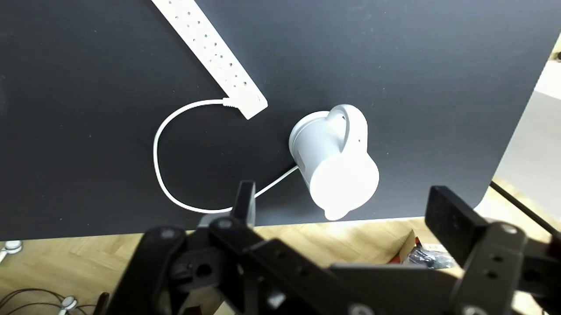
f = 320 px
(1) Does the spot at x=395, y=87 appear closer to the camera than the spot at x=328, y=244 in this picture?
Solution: Yes.
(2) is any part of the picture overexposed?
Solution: yeah, the top of the kettle-like thing is blown out to plain white.
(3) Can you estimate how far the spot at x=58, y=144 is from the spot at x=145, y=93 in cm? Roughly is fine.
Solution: 20 cm.
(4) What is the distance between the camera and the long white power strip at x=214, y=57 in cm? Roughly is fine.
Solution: 57 cm.
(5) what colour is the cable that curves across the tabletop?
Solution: the cable is white.
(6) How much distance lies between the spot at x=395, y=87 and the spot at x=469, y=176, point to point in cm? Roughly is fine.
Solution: 35 cm.
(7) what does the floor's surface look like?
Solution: it has a light wood-grain look, like wooden flooring.
